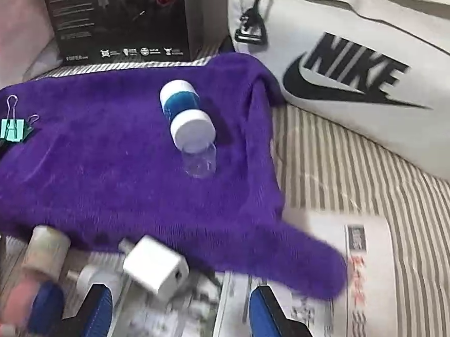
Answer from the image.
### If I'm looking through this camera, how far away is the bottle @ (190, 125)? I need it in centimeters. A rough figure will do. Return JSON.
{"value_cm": 25}

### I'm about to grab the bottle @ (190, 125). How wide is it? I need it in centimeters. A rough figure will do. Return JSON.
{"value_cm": 3}

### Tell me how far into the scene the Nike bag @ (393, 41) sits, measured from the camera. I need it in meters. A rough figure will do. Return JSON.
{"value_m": 0.19}

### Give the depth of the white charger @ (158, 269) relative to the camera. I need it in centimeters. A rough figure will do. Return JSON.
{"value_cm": 18}

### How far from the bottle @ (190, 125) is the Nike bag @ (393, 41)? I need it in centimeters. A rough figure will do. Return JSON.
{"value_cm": 19}

